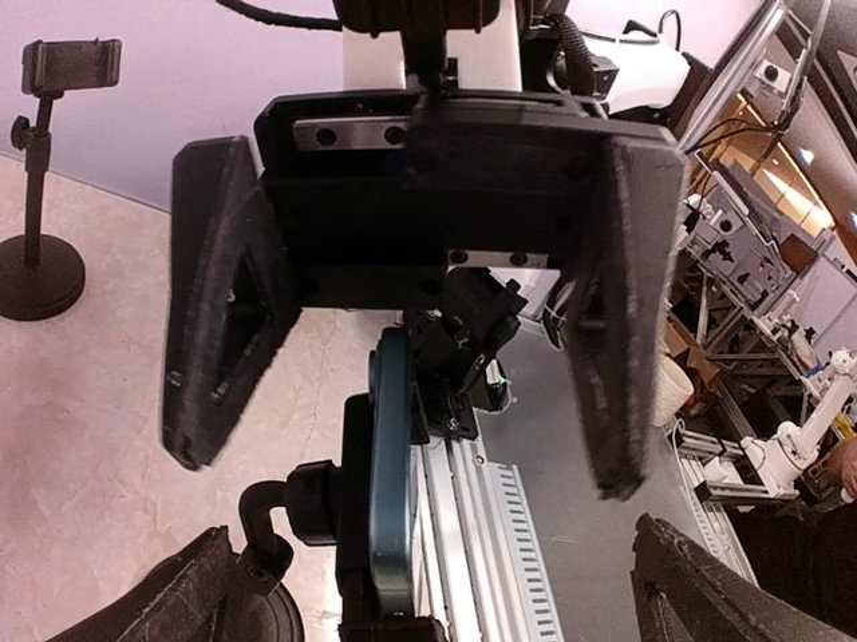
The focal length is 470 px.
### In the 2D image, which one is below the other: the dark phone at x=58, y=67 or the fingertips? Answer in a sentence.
In the 2D image, the fingertips are below the dark phone at x=58, y=67.

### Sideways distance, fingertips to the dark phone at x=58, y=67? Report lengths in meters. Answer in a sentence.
To line the gripper up with the dark phone at x=58, y=67, it needs to move 0.251 meters left.

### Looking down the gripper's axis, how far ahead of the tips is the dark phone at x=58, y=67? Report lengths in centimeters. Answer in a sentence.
The approach-axis offset between the TCP and the dark phone at x=58, y=67 is 20.8 centimeters.

